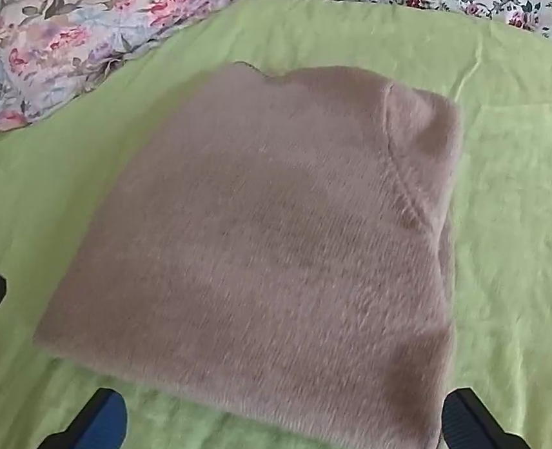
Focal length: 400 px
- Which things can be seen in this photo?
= A folded fuzzy brown cloth item, a green sheet, floral fabric at the top, and dark gripper tips at the bottom.
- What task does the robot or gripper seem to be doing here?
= Folding a garment or cloth
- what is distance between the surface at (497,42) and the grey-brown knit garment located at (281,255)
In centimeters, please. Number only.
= 41
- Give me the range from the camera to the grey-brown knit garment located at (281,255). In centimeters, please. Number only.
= 20
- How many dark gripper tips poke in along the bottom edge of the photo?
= Two
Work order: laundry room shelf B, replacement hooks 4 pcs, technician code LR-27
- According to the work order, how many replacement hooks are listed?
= 4 pcs
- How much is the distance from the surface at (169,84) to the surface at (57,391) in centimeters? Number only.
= 38
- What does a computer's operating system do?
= It manages the computer's hardware and lets other programs run on it.
